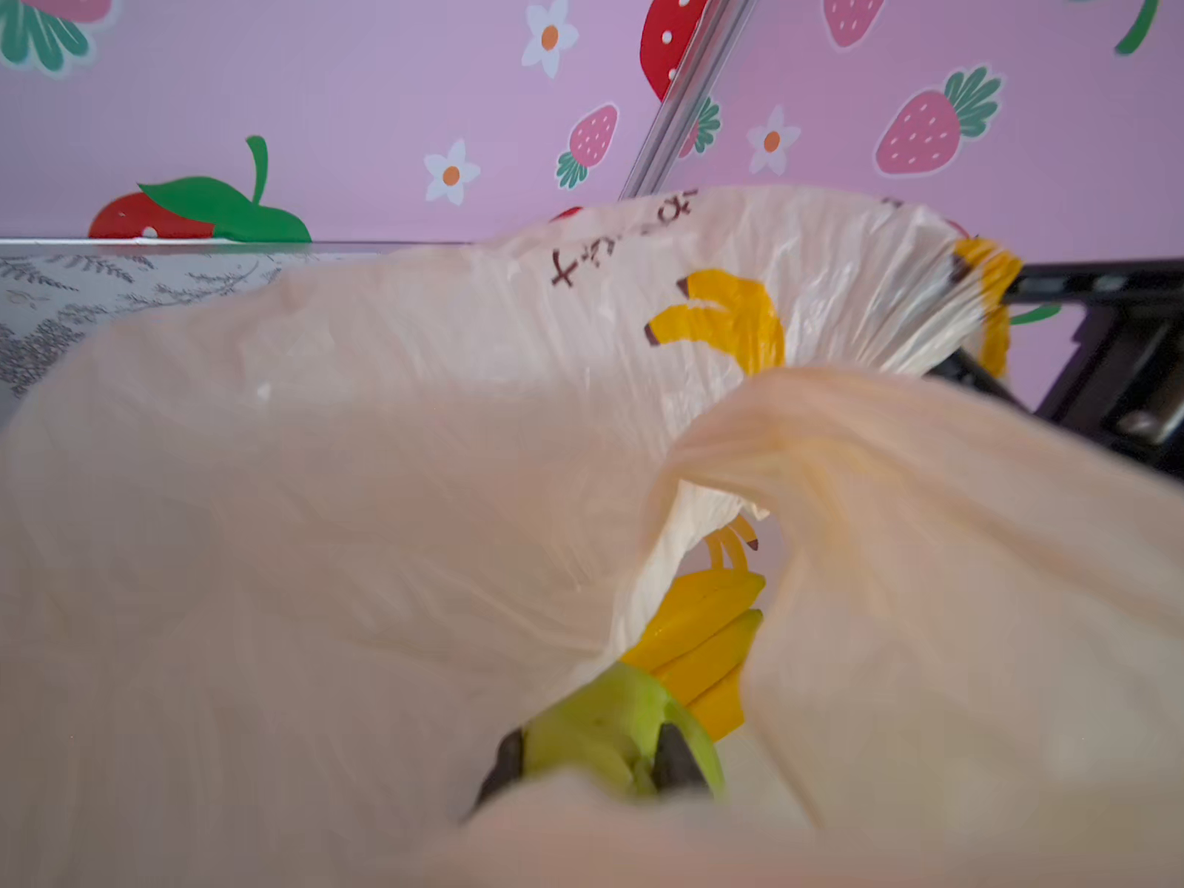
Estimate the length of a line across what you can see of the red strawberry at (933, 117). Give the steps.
Physical span ~ 5.9 cm
Opposite edges: (916, 96), (958, 146)
Span in the image = sqrt((958 - 916)**2 + (146 - 96)**2) = 65 px
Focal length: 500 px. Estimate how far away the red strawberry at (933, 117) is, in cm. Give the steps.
Distance from the camera = focal length * physical span / span in the image = 500 * 5.9 / 65 = 45.4 cm
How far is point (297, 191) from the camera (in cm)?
42.7
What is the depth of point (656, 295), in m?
0.165
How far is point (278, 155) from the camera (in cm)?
39.9
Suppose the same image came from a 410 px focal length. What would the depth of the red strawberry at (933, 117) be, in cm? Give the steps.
Distance from the camera = focal length * physical span / span in the image = 410 * 5.9 / 65 = 37.2 cm
